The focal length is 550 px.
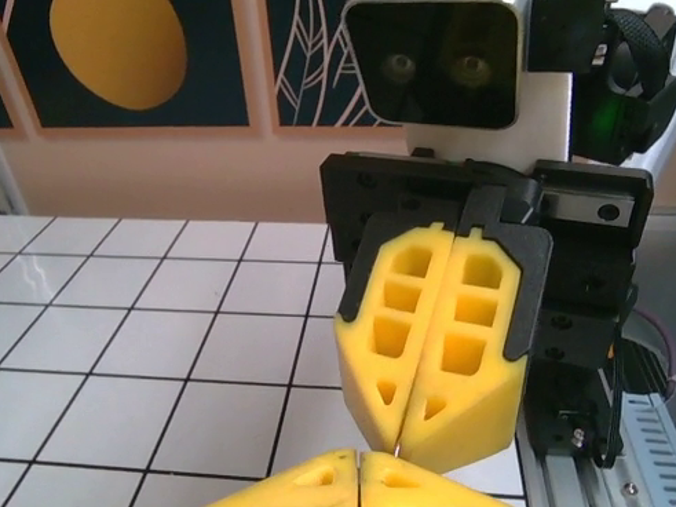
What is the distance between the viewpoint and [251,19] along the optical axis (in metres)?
0.682

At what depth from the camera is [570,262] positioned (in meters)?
0.173

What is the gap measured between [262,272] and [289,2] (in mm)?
325

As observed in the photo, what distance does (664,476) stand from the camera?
0.405 meters

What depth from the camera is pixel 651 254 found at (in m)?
0.651

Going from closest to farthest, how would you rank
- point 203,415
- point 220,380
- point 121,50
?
point 203,415
point 220,380
point 121,50

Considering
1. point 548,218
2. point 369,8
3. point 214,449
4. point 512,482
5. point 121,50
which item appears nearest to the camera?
point 369,8

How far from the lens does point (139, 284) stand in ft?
2.130

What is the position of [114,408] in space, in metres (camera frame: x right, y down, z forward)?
(-0.203, 0.141, 0.491)

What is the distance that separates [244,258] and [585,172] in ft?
1.824

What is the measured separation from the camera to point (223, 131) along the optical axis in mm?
765

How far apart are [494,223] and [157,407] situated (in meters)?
0.424

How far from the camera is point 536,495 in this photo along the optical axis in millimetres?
398

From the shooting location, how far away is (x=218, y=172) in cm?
79.7

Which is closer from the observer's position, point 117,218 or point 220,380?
point 220,380

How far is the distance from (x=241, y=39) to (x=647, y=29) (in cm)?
53.4

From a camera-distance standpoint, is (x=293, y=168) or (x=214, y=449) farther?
(x=293, y=168)

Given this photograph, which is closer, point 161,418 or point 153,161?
point 161,418

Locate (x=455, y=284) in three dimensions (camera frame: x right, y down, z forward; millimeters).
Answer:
(31, 8, 144)

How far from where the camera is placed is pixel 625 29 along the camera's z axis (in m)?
0.264

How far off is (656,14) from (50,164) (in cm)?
80.7

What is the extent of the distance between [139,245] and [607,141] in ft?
1.979

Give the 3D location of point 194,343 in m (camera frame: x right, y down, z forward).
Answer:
(-0.147, 0.093, 0.557)
